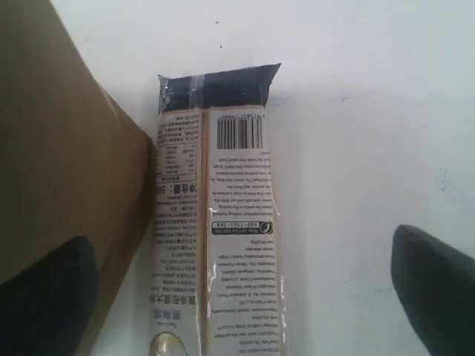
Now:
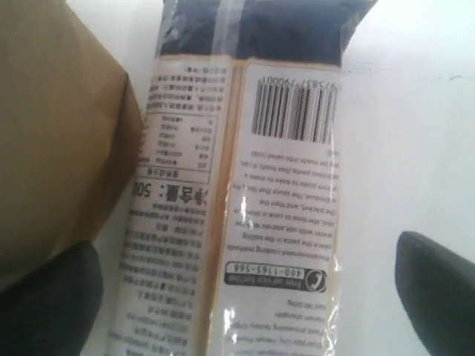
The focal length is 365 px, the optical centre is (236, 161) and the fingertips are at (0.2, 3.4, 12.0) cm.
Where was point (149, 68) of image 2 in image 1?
[155, 121]
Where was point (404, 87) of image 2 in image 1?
[315, 108]
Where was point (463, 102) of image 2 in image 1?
[352, 112]
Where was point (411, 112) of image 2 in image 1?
[321, 123]
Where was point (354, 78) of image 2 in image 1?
[283, 108]
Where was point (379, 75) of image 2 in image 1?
[299, 103]
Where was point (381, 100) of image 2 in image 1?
[301, 118]
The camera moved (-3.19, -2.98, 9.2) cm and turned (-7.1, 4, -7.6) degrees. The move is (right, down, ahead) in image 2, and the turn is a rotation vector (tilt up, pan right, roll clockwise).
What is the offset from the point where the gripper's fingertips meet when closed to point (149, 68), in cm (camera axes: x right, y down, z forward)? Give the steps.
Match in image 1: (155, 121)
Lens distortion: small
With the camera's turn undone = (155, 121) rotated by (7.1, -4, 7.6) degrees = (135, 61)
Disparity in x = 135 − 149 = -14 px
Pixels from centre = 135 − 236 = -101 px
Depth = (focal length × move right − pixels from centre × move ahead) ÷ disparity = (365 × (-3.19) − (-101) × 9.2) ÷ (-14) = (-1164.35 − (-929.2)) ÷ (-14) = -235.15 ÷ (-14) = 16.8 cm
Right of the camera = (x − centre x) × depth ÷ focal length = (149 − 236) × 16.8 ÷ 365 = -4.0 cm
Down from the camera = (y − centre y) × depth ÷ focal length = (68 − 161) × 16.8 ÷ 365 = -4.3 cm
From the fingertips = (right, down, depth) − fingertips = (-4.0, -4.3, 16.8) − (0.2, 3.4, 12.0) = (-4.2, -7.7, 4.8) cm
Is that point where the fingertips would close? no
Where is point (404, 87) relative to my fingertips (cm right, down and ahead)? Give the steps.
Match in image 1: (315, 108)
Lens distortion: small
With the camera's turn undone = (315, 108) rotated by (7.1, -4, 7.6) degrees = (300, 71)
Disparity in x = 300 − 404 = -104 px
Pixels from centre = 300 − 236 = 64 px
Depth = (focal length × move right − pixels from centre × move ahead) ÷ disparity = (365 × (-3.19) − 64 × 9.2) ÷ (-104) = (-1164.35 − 588.8) ÷ (-104) = -1753.15 ÷ (-104) = 16.9 cm
Right of the camera = (x − centre x) × depth ÷ focal length = (404 − 236) × 16.9 ÷ 365 = 7.8 cm
Down from the camera = (y − centre y) × depth ÷ focal length = (87 − 161) × 16.9 ÷ 365 = -3.4 cm
From the fingertips = (right, down, depth) − fingertips = (7.8, -3.4, 16.9) − (0.2, 3.4, 12.0) = (7.6, -6.8, 4.9) cm
Is that point where the fingertips would close? no
